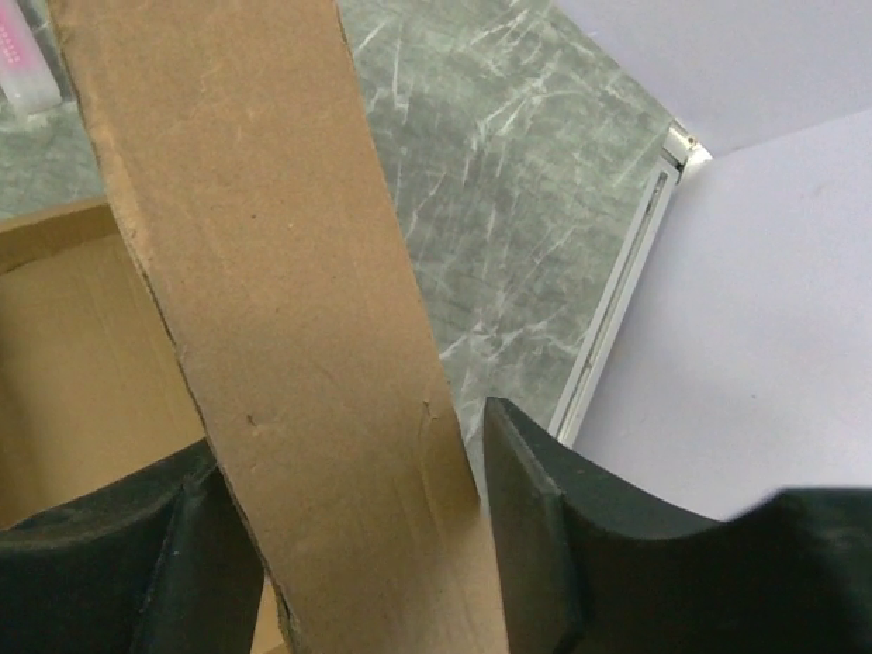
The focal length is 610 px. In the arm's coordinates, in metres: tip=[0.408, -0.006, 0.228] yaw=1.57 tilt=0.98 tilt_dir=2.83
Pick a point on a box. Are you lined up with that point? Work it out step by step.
Box: pixel (3, 312)
Spot straight below the gripper: (387, 411)
Gap right in the image ≈ -0.117 m
Gap up in the image ≈ 0.036 m
Image right, in the arm's axes = (cos(yaw), sin(yaw)) = (cos(1.57), sin(1.57)) = (0.001, 1.000)
Image up, in the arm's axes = (-sin(yaw), cos(yaw)) = (-1.000, 0.001)
Move = gap right × image right + gap up × image up = -0.117 × (0.001, 1.000) + 0.036 × (-1.000, 0.001) = (-0.036, -0.117) m
Target = tip + move = (0.408, -0.006) + (-0.036, -0.117) = (0.372, -0.123) m
Length of the move = √((-0.036)² + (-0.117)²) = 0.122 m
Lined up (within 0.02 m)? 0.122 ≥ 0.02, so no
